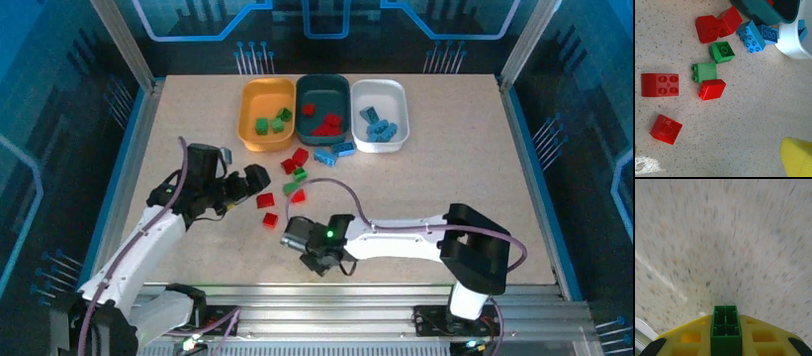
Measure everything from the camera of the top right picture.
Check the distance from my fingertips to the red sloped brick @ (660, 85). 12.6 centimetres
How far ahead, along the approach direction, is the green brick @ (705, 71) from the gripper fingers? 16.1 centimetres
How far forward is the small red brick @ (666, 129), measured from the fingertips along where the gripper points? 8.6 centimetres
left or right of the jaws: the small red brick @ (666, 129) Left
